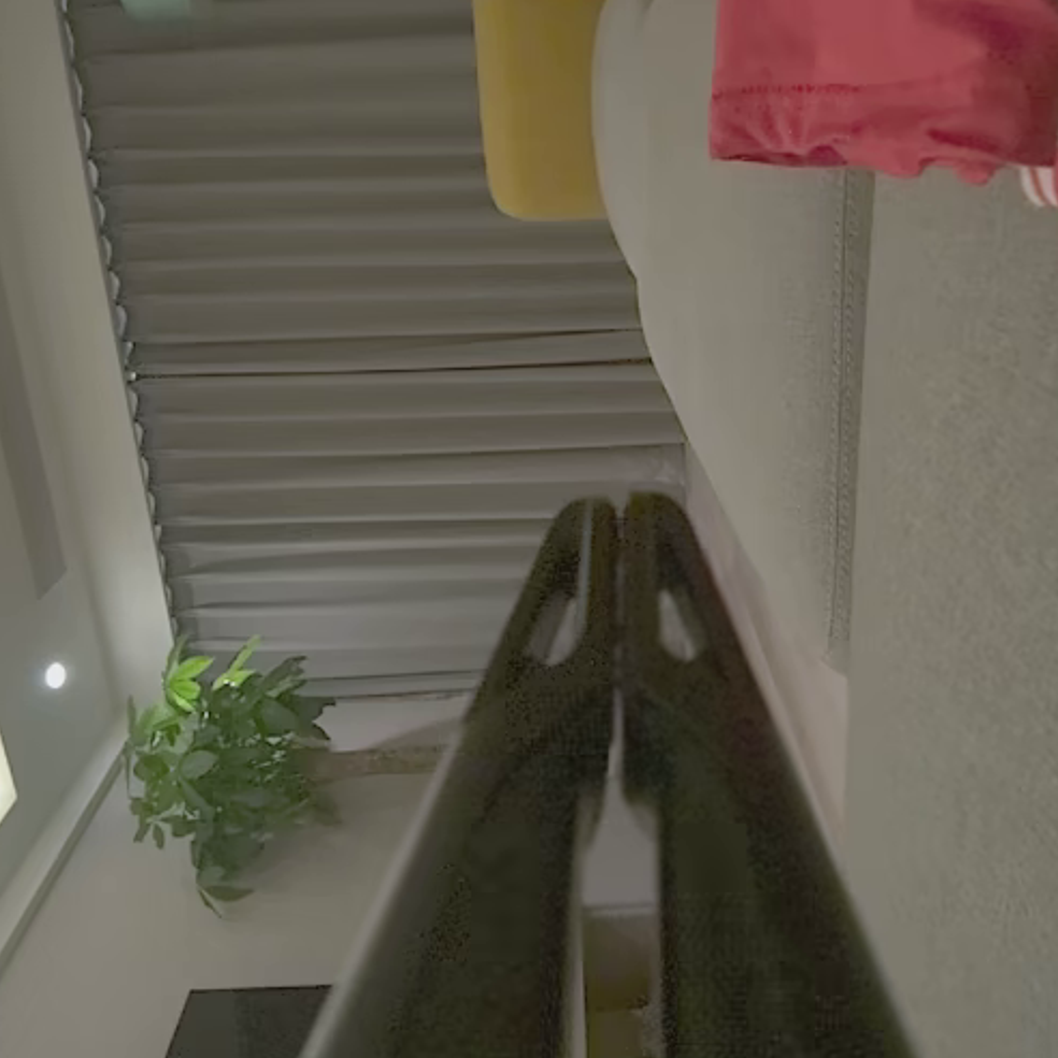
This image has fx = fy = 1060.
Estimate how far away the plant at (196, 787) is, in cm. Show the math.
Real size ≈ 70.9 cm
Opposite edges: (136, 840), (305, 692)
Size in pixels = √((305 − 136)² + (840 − 692)²) = 225 px
Distance = focal length × real size ÷ size in pixels = 1060 × 70.9 ÷ 225 = 334.0 cm
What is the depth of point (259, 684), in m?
3.552
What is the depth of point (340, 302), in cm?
374.2
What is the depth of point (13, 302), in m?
3.524
